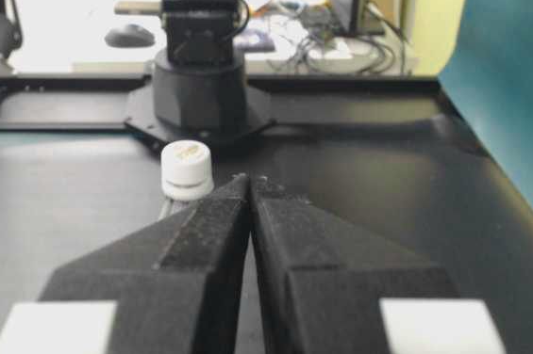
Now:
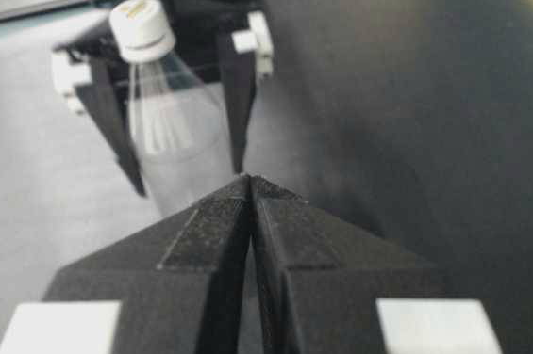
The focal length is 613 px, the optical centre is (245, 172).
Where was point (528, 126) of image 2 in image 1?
[514, 322]
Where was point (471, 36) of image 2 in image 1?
[464, 228]
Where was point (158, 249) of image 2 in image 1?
on the gripper
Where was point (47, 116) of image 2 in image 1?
[52, 225]
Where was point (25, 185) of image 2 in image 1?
[17, 288]
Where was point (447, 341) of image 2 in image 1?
on the gripper
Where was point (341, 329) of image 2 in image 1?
on the gripper
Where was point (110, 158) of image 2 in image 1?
hidden
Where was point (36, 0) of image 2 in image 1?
[63, 119]
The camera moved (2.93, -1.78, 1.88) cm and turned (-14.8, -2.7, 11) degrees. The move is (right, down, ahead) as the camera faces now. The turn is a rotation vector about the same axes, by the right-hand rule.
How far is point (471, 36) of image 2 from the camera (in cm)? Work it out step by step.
Same point in image 1: (464, 228)
Lens distortion: small
With the camera's turn undone = (464, 228) rotated by (14.8, 2.7, -11) degrees = (493, 21)
Parallax in x = 493 - 471 = 22 px
Pixels from centre = 493 - 245 = 248 px
Depth = (focal length × move right - pixels from centre × move ahead) / parallax = (613 × 2.93 - 248 × 1.88) / 22 = (1796.09 - 466.24) / 22 = 1329.85 / 22 = 60.4 cm
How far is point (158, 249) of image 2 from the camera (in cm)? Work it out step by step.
Same point in image 1: it moves with the camera, so can't triangulate
Depth ≈ 9.8 cm
